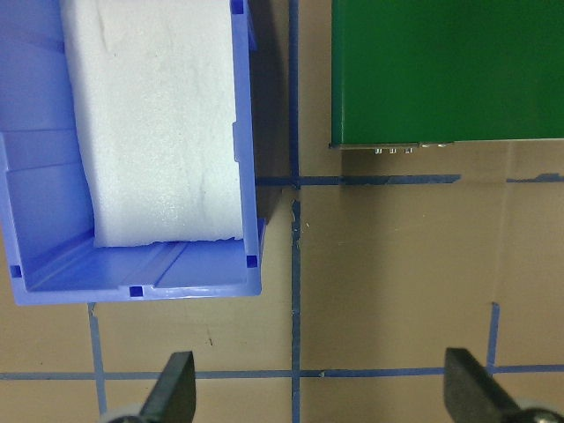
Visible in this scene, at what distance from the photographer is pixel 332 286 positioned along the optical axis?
49.0 cm

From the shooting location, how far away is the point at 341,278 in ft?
1.60

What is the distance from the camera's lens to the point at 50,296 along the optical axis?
336 mm

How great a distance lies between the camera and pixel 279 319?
0.50 meters

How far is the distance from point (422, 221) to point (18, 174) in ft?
1.31

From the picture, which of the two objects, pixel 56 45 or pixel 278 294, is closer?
pixel 56 45

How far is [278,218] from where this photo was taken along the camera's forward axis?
46.7cm

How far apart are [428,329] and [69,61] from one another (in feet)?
1.62

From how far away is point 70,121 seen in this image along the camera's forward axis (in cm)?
40.5

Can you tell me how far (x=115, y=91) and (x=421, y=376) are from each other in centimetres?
48.8

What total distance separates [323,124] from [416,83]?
10.9cm

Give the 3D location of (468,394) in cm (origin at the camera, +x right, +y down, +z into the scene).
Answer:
(5.5, 5.6, 12.6)

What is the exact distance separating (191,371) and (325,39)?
36.2 cm

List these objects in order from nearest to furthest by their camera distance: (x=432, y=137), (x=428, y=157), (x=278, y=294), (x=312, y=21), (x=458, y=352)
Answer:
(x=458, y=352) → (x=432, y=137) → (x=312, y=21) → (x=428, y=157) → (x=278, y=294)

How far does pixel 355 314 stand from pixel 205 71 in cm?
32.2

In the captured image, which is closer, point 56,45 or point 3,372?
point 56,45

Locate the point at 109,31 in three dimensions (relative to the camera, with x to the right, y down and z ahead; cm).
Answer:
(-17.1, -17.2, 39.0)

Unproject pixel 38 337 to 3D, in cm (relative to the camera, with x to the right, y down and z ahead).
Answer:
(-30.7, 15.3, 50.1)

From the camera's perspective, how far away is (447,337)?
51.0 centimetres

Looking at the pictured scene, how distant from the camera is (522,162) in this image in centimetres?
45.5

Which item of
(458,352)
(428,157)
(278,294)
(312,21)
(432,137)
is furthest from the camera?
(278,294)

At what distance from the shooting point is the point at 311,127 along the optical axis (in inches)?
17.39

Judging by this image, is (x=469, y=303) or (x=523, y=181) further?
(x=469, y=303)
